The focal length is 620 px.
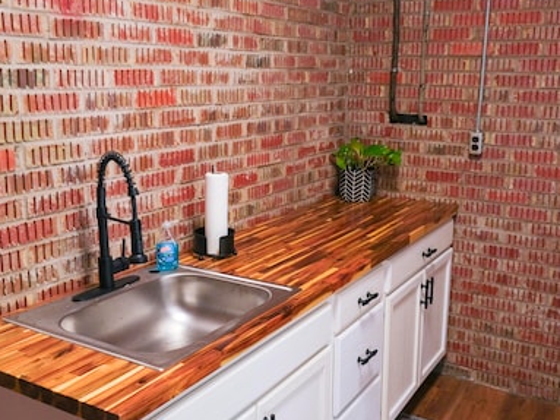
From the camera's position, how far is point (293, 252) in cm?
220

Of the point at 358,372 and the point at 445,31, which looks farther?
the point at 445,31

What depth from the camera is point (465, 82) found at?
2.88 m

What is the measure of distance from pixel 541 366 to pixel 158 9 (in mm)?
2358

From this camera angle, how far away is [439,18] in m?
2.91

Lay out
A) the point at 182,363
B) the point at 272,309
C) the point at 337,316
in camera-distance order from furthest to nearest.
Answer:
1. the point at 337,316
2. the point at 272,309
3. the point at 182,363

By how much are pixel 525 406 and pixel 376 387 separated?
1017 mm

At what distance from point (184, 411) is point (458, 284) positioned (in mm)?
2066

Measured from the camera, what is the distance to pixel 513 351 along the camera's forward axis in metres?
2.99

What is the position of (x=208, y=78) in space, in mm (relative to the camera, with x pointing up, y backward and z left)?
(479, -2229, 260)

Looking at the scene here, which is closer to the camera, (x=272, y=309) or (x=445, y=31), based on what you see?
(x=272, y=309)

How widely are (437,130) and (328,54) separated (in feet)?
2.14

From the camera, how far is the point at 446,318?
3082 millimetres

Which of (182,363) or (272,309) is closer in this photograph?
(182,363)

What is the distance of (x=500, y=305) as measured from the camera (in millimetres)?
2986

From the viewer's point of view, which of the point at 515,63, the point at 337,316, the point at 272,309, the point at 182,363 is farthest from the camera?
the point at 515,63

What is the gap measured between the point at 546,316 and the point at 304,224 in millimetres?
1261

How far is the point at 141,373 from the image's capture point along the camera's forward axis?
51.0 inches

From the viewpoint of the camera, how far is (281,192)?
108 inches

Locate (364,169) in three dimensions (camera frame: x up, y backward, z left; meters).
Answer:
(0.20, -3.02, -0.42)

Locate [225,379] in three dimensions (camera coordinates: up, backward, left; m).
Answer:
(-0.40, -1.46, 0.13)

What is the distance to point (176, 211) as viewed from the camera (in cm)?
214

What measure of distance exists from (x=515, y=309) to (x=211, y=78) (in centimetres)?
183
